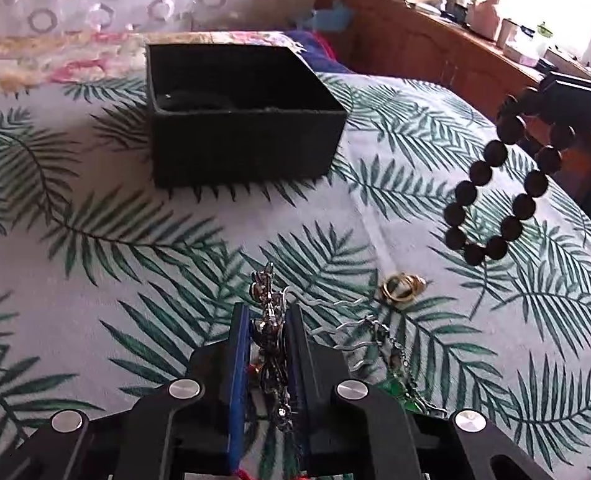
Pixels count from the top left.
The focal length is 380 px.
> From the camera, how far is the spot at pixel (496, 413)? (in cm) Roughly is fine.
18
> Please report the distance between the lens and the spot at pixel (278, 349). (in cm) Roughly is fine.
12
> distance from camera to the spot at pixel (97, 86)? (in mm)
319
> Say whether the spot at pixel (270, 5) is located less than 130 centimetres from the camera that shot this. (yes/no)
No.
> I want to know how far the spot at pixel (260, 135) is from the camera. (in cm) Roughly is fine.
23
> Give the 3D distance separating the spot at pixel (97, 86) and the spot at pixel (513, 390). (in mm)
426
